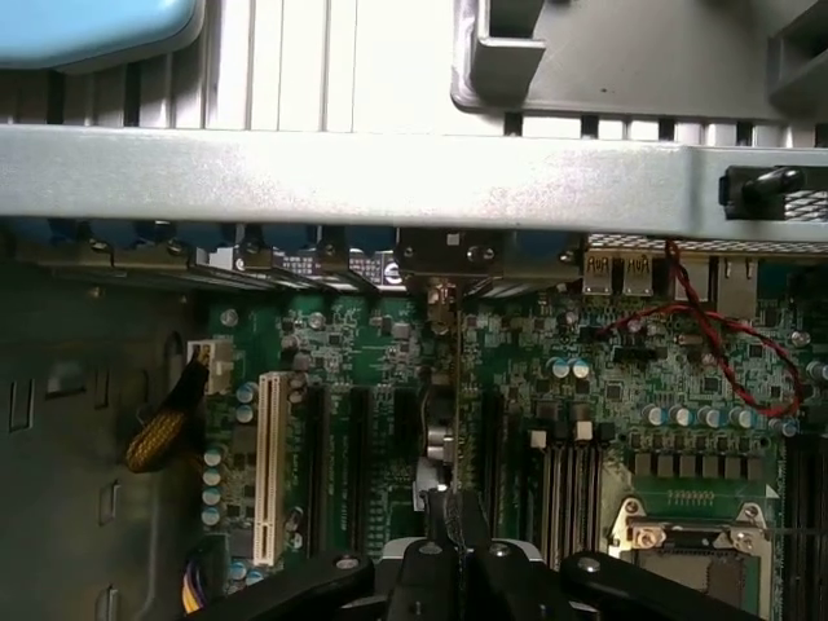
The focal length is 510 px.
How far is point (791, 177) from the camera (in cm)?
8.1
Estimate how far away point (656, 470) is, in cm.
23.5
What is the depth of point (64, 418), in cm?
15.8
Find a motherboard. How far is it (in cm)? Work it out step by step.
Position in the image: (599, 439)
Opposite edges: (207, 422), (786, 444)
Size in the image = √((786 - 207)² + (444 - 422)²) = 579 px
True size ≈ 27.6 cm
Distance = focal length × true size / size in the image = 510 × 27.6 / 579 = 24.3 cm
